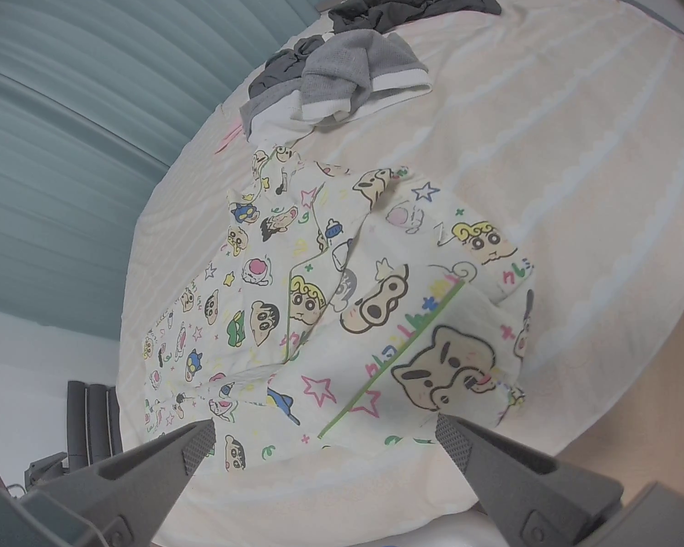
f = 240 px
Depth to the point at (444, 210), please. Tell me briefly.
I'd say 194 mm.
I want the one farther from the camera, the point at (140, 218) or the point at (231, 325). Tell me briefly.
The point at (140, 218), I'd say.
What's the z-distance of the point at (207, 308) from the camera? Tell me briefly.
The camera is 328 mm from the point at (207, 308).
Estimate how far the point at (231, 325) lies from the point at (207, 308) in the physical scene. Tell me briefly.
Straight line: 77 mm.
Report the point-to-point distance between the point at (140, 218) and the point at (149, 193). Tell me briefly.
Best guess: 262 mm.
Does the point at (268, 93) fall at a range of less than 800 mm from the camera? (Y/N)
Y
Judging by depth only, is the point at (149, 193) nearer to the viewer than the point at (384, 295)? (Y/N)
N
